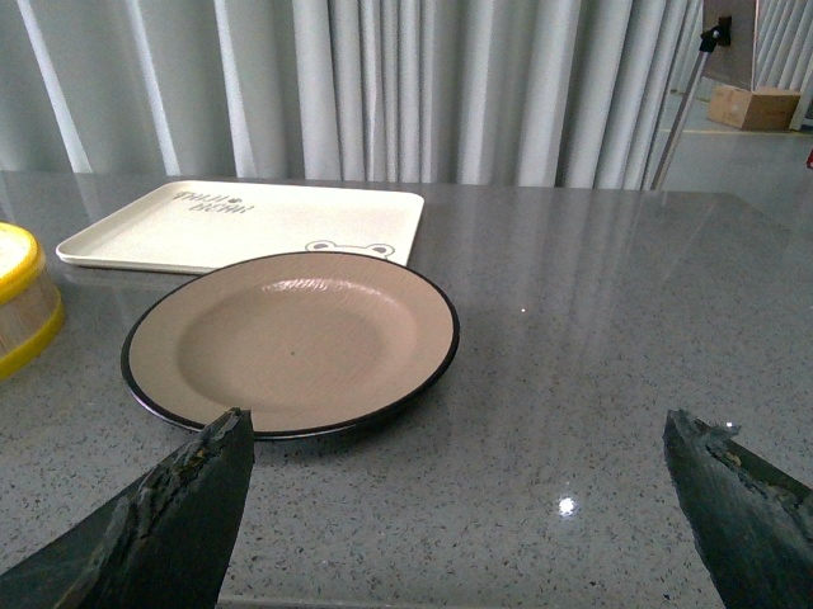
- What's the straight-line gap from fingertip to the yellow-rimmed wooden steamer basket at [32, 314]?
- About 41.1 cm.
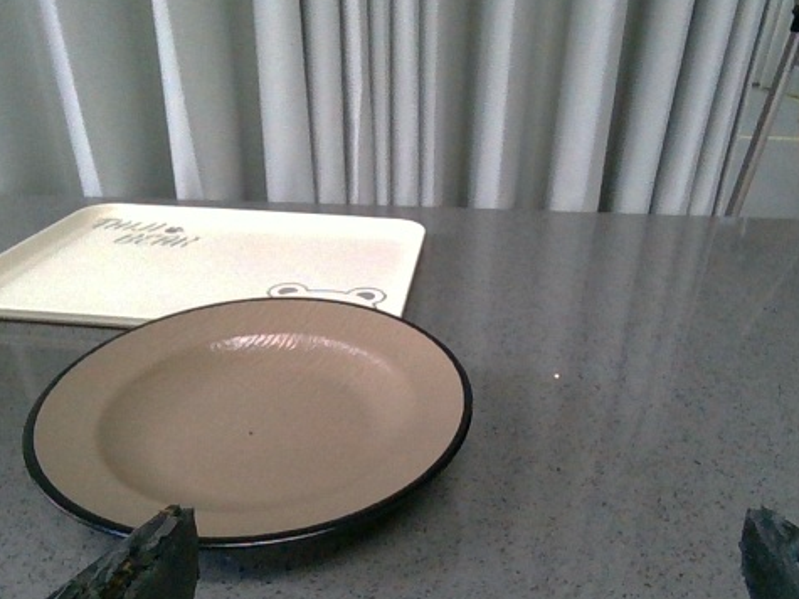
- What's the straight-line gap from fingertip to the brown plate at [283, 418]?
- About 29.3 cm.
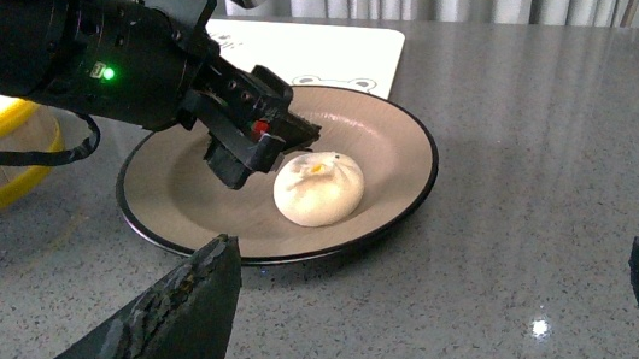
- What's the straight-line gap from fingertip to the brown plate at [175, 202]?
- About 26.3 cm.
